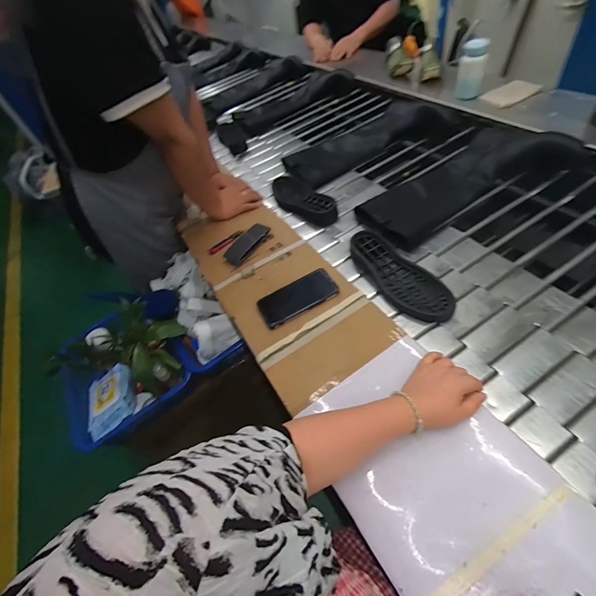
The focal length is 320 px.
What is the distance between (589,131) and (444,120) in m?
0.363

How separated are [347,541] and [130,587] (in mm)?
452

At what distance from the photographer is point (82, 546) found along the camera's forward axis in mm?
158

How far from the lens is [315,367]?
574 mm

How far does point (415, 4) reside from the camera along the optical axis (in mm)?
1253

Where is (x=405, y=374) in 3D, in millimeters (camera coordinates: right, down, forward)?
(175, 125, 519)

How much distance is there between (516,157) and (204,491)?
95.8 centimetres

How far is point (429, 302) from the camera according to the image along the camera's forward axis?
0.637 meters

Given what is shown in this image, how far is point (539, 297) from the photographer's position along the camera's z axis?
23.50 inches

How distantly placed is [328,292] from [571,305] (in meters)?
0.441

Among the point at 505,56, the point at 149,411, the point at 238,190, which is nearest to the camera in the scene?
the point at 149,411

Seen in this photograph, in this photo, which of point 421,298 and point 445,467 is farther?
point 421,298

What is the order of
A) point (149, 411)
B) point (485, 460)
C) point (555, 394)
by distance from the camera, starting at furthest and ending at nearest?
point (149, 411)
point (555, 394)
point (485, 460)

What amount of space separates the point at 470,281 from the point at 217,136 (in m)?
1.102

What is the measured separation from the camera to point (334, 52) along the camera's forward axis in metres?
1.446

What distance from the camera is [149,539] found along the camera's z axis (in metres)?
0.163

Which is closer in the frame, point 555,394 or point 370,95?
point 555,394

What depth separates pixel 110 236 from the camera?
835 mm

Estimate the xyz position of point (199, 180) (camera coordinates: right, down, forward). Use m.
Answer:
(-0.280, -0.334, 0.905)

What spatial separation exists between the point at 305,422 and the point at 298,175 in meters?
0.785

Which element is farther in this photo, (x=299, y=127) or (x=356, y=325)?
(x=299, y=127)

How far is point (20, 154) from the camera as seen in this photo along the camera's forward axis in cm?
202.2

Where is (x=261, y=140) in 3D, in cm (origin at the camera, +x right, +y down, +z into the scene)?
(-14.3, -61.1, 123.2)
